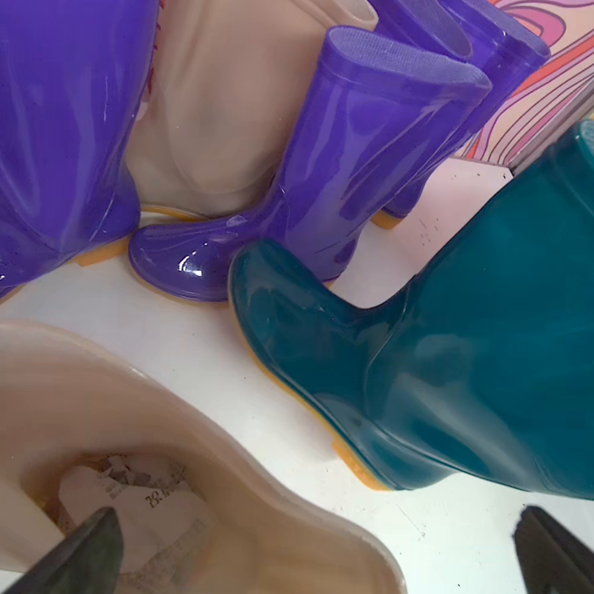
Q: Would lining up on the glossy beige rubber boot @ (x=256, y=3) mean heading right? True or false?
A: False.
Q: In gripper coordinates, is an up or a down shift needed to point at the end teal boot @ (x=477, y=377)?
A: down
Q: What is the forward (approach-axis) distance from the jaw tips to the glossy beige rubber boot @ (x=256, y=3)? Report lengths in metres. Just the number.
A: 0.303
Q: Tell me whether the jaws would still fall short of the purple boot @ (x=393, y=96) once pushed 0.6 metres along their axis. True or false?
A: False.
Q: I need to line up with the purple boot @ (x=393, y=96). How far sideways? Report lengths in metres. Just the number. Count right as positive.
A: 0.055
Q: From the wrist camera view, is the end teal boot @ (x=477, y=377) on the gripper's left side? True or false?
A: False.
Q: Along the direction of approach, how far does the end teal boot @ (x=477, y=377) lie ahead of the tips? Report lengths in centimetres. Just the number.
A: 12.5
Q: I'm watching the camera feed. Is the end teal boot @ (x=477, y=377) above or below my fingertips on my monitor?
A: Above.
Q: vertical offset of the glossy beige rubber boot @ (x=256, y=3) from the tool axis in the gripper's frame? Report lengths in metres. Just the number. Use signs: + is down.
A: -0.139
